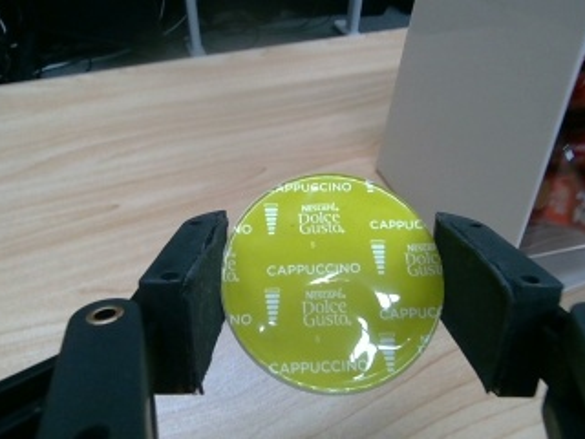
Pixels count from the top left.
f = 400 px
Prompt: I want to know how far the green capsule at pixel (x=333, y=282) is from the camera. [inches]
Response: 3.5 in.

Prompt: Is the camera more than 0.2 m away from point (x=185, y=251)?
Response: No.

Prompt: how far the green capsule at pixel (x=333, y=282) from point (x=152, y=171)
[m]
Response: 0.215 m.

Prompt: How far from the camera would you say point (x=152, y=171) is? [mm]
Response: 270 mm.

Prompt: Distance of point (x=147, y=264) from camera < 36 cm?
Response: Yes.

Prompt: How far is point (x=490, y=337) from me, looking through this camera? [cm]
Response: 7.3 cm.

